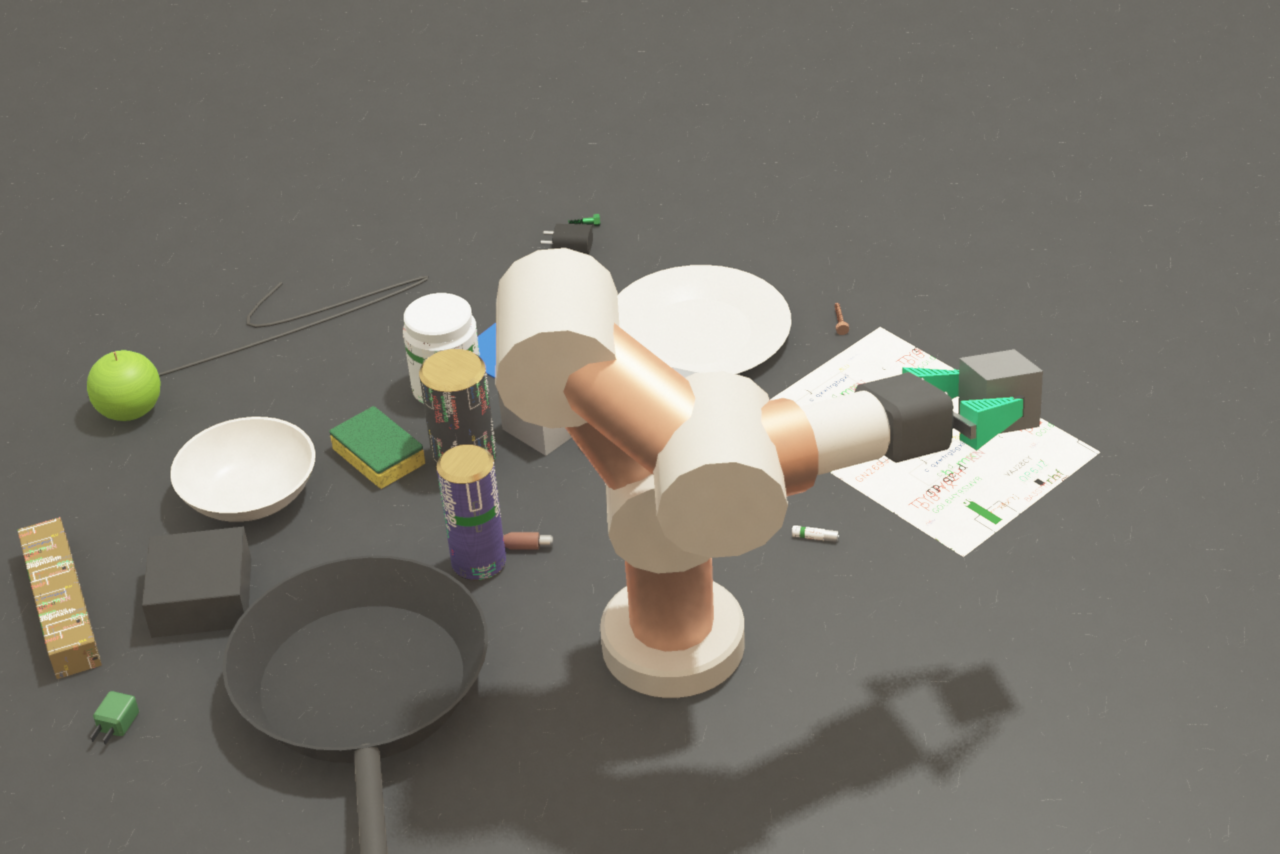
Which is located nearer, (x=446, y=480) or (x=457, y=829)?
(x=457, y=829)

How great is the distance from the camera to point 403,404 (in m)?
2.20

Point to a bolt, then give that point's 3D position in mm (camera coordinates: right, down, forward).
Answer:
[841, 324], at (218, -111, 2246)

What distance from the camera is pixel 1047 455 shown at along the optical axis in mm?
2090

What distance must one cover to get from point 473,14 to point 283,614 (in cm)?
116.1

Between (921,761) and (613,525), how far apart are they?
343 mm

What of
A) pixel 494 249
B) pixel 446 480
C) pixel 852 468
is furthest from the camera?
pixel 494 249

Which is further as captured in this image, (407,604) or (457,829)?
(407,604)

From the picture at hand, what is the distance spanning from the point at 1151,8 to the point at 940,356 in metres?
0.80

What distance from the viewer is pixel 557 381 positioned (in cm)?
163.4

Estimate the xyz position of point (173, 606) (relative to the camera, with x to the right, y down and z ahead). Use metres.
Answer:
(-0.435, 0.167, 1.934)

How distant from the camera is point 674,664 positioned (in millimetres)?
1851

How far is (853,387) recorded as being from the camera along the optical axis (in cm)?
218.6

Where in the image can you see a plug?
(527, 541)

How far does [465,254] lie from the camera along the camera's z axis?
240.4 cm

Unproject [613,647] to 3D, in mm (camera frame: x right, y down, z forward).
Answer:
(-24, 199, 1871)

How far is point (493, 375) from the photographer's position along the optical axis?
2228mm

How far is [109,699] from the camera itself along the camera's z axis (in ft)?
6.13

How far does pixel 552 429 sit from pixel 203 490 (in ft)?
1.18
